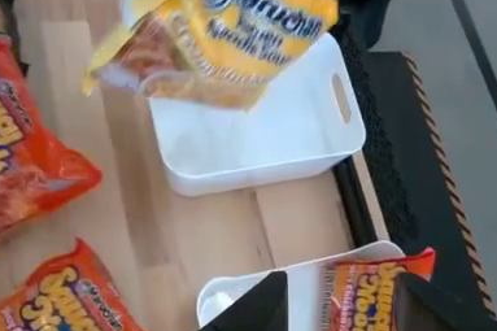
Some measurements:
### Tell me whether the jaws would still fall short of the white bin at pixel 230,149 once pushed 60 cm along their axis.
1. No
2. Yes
1.

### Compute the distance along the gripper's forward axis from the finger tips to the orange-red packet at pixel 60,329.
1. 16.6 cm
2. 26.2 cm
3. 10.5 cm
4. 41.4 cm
1.

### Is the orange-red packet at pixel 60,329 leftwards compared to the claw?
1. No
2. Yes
2.

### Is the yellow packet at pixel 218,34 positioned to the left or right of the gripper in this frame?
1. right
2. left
2.

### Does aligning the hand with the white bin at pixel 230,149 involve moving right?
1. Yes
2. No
2.

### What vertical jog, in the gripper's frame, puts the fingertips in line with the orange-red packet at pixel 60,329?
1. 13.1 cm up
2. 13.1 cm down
2.

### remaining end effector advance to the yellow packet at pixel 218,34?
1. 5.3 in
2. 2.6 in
1.

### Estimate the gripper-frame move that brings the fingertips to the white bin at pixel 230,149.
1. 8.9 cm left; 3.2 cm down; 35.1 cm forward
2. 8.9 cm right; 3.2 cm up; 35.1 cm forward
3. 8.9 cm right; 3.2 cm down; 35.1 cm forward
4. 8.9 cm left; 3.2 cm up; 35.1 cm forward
1.

